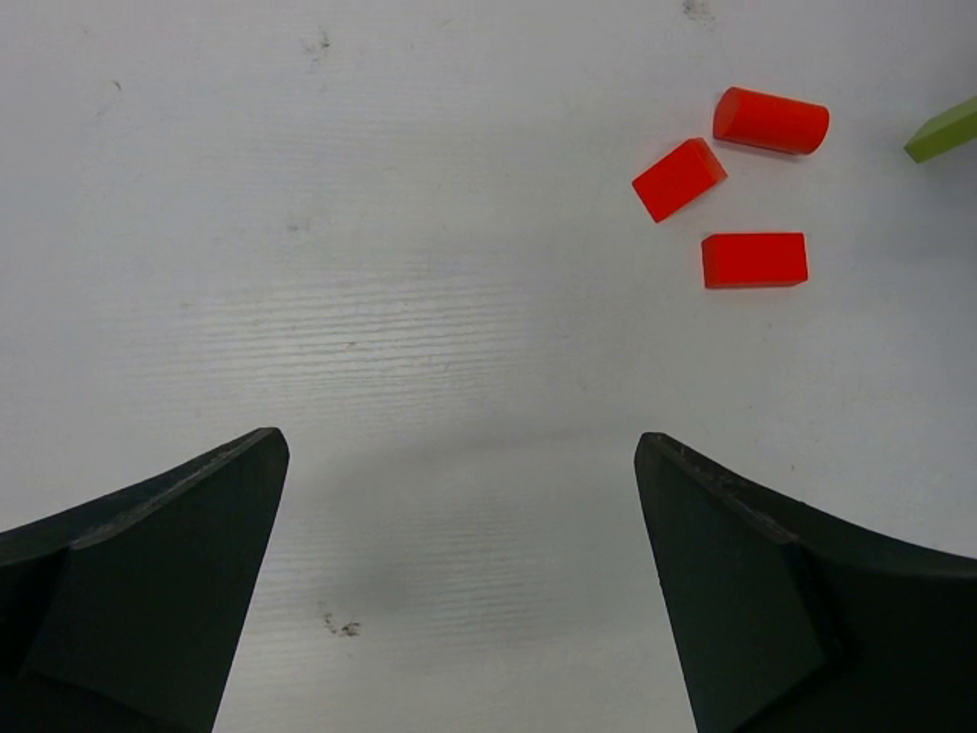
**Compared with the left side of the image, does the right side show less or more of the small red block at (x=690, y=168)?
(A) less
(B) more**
B

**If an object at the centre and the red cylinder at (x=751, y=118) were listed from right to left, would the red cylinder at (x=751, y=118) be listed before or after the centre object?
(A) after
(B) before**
B

